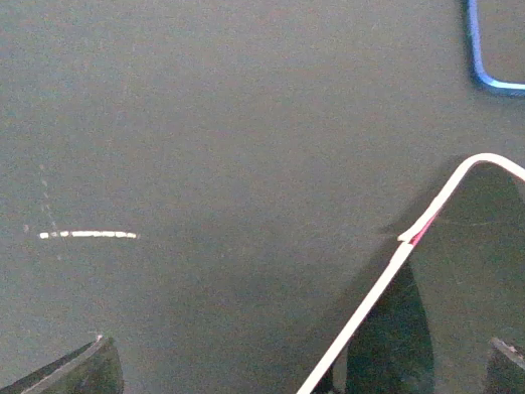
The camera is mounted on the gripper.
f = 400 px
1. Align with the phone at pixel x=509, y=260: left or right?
Pretty sure it's right.
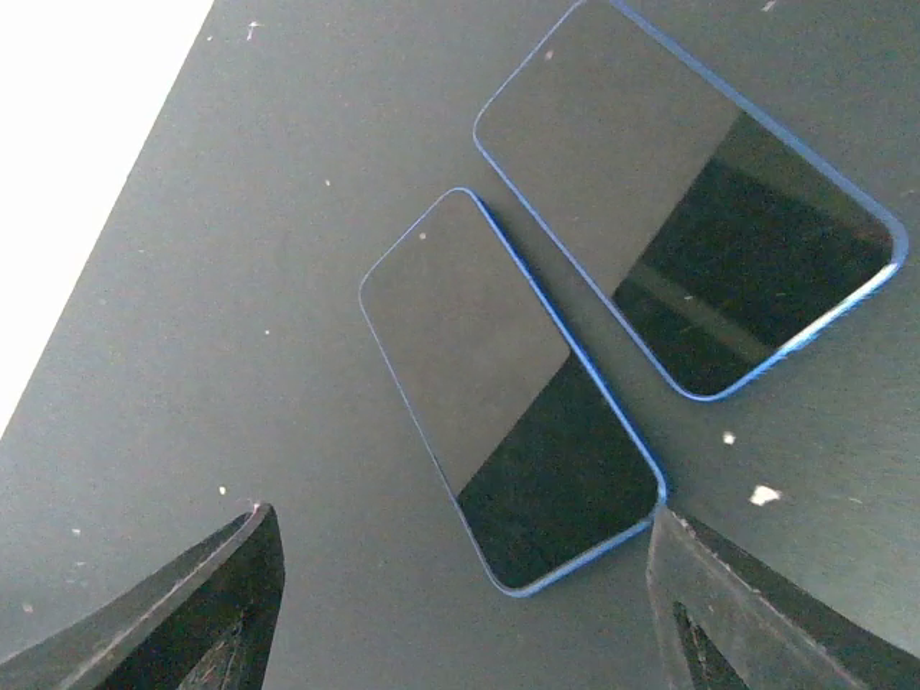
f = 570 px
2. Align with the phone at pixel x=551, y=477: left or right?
Pretty sure it's right.
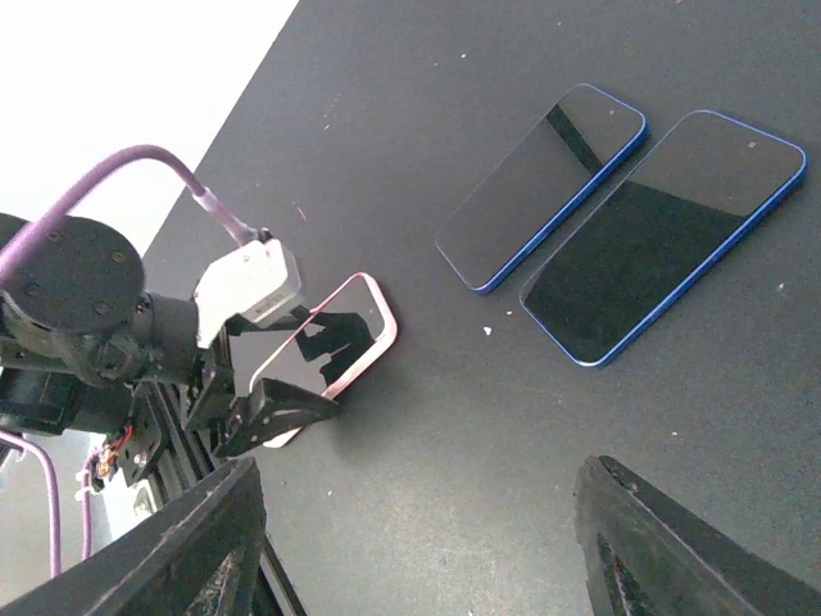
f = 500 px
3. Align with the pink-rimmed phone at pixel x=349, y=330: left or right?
Pretty sure it's left.
